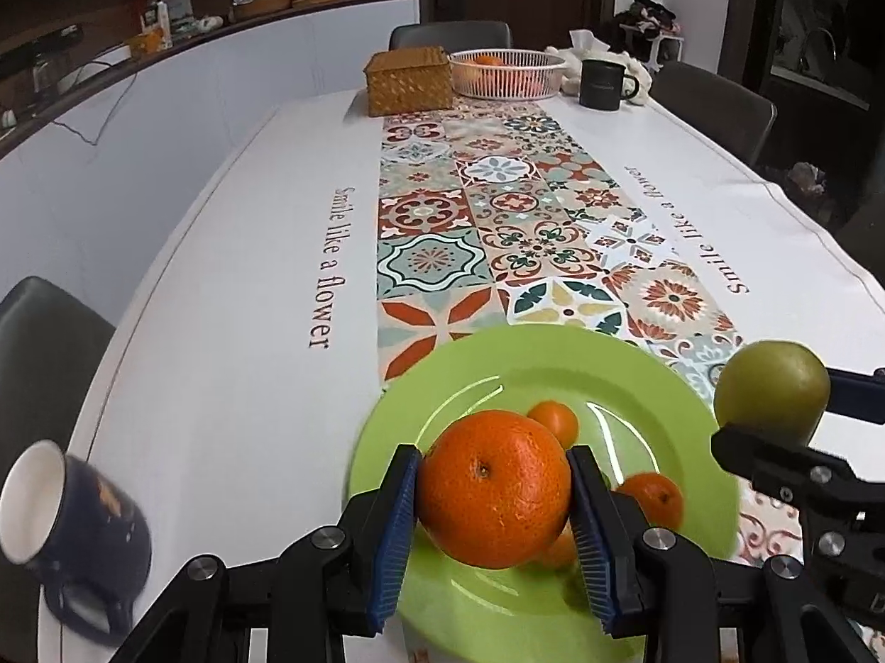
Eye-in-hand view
**Question:** If you stood in front of the camera looking at it, would the black mug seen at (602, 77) be on your right?
**Answer:** no

**Question:** If they were exactly equal in size, which would fill more of the frame: the big orange seen at (491, 493) or the black mug?
**Answer:** the big orange

